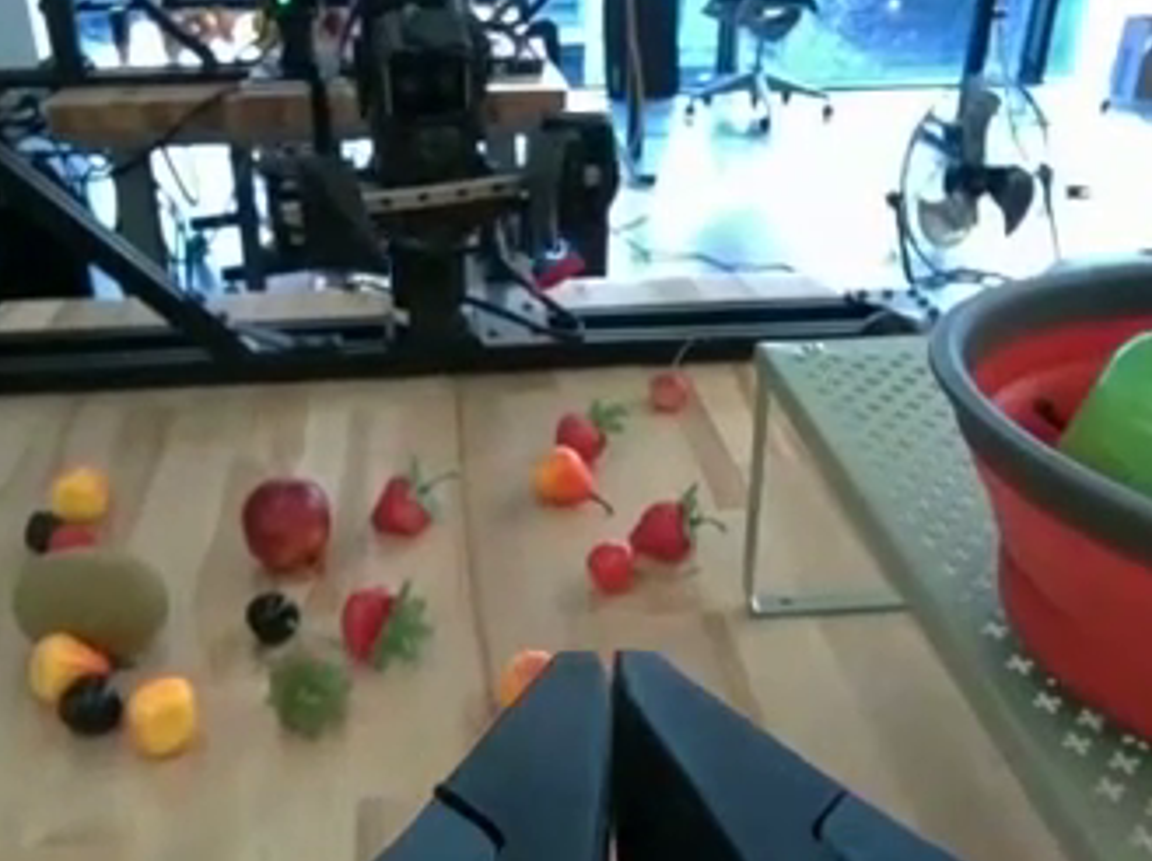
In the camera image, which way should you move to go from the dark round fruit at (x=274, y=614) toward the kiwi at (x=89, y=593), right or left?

left

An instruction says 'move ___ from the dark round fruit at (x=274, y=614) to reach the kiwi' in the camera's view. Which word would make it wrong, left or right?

right

